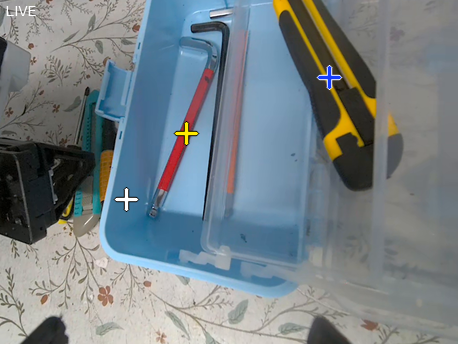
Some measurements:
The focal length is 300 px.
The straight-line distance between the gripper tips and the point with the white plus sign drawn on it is 0.182 metres.
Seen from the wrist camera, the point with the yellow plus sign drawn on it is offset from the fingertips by 0.003 metres to the right.
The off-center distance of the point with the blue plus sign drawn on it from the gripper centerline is 0.092 metres to the right.
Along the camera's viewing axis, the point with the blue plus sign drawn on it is 0.189 metres out.
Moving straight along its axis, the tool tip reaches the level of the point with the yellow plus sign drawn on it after 0.224 metres.
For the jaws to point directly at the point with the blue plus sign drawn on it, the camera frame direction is up.
